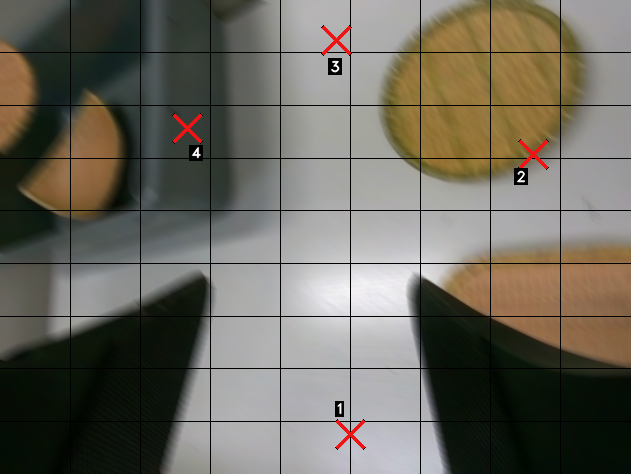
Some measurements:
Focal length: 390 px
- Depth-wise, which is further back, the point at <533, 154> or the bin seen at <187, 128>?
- The bin seen at <187, 128>
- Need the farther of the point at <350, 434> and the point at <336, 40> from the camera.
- The point at <336, 40>
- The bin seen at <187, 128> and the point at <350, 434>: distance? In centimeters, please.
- 38.5 centimetres
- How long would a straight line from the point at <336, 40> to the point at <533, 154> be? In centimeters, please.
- 27.7 centimetres
